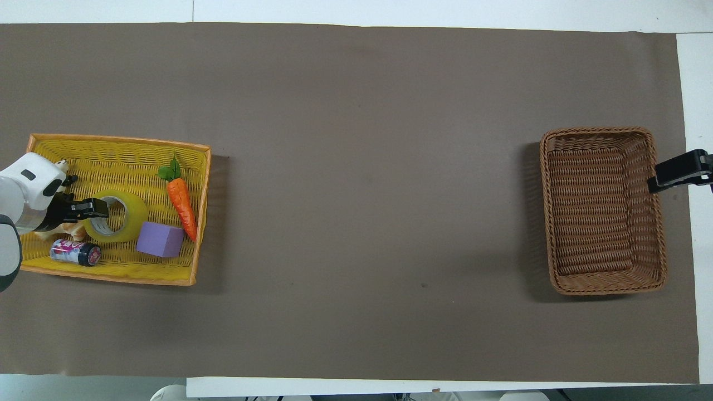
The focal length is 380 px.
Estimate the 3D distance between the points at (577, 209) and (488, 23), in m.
0.471
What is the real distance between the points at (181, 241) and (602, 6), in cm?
109.9
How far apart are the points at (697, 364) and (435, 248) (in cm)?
60.9
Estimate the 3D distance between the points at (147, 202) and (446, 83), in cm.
72.2
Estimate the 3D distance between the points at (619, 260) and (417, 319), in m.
0.455
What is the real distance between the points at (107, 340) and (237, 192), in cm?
41.4
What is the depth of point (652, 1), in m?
0.898
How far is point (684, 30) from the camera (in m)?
0.887
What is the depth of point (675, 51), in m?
0.886
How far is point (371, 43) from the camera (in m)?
0.878
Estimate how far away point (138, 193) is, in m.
0.842
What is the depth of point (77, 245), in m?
0.799
